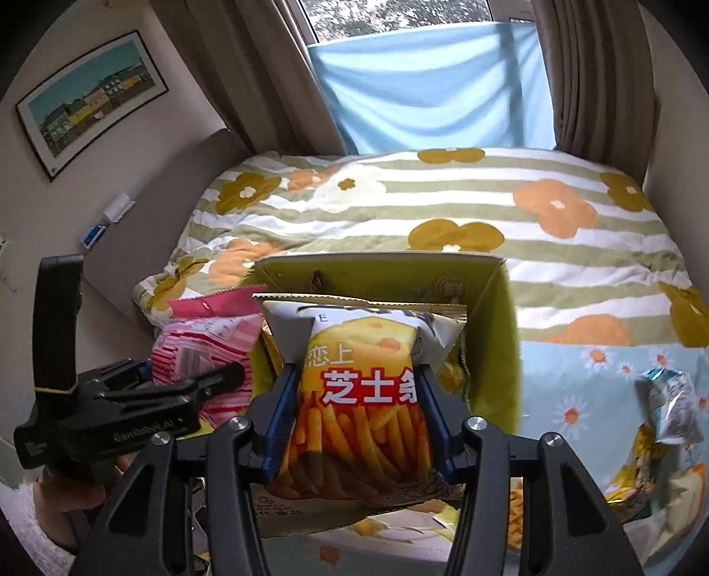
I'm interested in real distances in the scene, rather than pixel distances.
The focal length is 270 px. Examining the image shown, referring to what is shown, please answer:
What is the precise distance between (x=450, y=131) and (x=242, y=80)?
116.6 centimetres

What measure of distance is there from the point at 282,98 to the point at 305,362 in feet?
5.285

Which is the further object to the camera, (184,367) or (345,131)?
(345,131)

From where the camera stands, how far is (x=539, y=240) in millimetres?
616

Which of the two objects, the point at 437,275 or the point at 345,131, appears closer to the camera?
the point at 437,275

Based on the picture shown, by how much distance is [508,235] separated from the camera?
661mm

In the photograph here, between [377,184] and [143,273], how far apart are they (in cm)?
108.3

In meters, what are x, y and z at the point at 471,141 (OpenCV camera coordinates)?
(0.630, -0.869, 1.183)

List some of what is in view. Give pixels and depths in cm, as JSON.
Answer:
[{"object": "striped floral quilt", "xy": [443, 208], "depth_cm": 79.9}, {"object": "pink bag", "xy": [208, 340], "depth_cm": 16.7}, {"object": "yellow cheese-stick bag", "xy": [362, 395], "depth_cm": 8.8}]

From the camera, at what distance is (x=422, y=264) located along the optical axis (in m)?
0.267

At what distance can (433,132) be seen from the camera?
1.225 m

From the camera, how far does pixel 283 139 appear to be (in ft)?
4.570

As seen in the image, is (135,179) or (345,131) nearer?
(135,179)

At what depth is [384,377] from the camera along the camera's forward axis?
91 millimetres

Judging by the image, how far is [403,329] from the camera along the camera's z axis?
4.23 inches

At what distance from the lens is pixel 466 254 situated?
240 millimetres

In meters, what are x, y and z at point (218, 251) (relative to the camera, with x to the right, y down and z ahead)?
(-0.504, -0.190, 0.910)

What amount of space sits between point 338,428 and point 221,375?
10.8cm
